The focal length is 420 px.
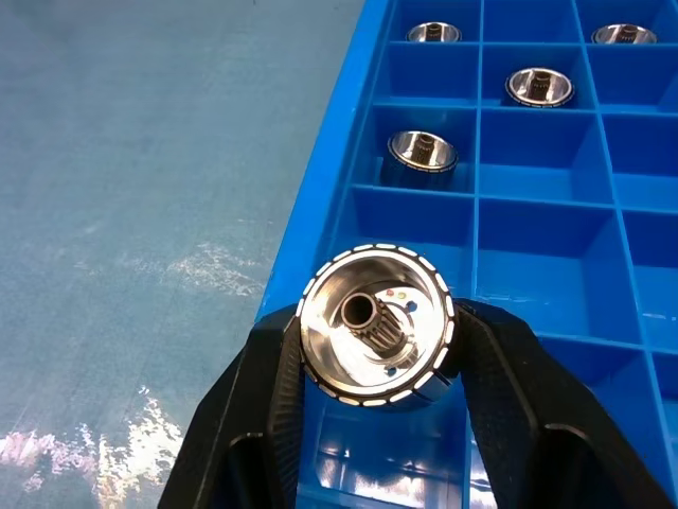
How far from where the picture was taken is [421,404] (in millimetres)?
96

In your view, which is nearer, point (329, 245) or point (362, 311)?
point (362, 311)

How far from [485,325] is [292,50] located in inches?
11.45

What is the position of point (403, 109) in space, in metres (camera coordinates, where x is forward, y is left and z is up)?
(0.200, -0.029, 0.071)

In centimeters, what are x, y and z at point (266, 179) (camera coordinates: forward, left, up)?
(23.9, 4.4, 4.5)

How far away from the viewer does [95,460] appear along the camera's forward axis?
0.160m

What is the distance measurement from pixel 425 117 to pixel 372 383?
5.74 inches

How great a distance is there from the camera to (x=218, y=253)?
21.2 centimetres

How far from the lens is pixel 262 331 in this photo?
88 mm

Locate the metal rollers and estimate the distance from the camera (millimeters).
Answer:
(375, 339), 95 millimeters

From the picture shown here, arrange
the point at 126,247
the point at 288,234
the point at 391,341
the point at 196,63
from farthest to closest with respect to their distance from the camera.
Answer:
the point at 196,63 > the point at 126,247 > the point at 288,234 > the point at 391,341

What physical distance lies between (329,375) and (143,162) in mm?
223

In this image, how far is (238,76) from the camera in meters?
0.299

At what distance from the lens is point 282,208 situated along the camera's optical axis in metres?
0.225

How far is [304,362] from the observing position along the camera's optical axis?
3.82 inches

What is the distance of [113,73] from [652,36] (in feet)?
1.202

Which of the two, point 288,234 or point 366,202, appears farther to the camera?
point 366,202

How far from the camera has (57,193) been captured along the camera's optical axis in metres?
0.252
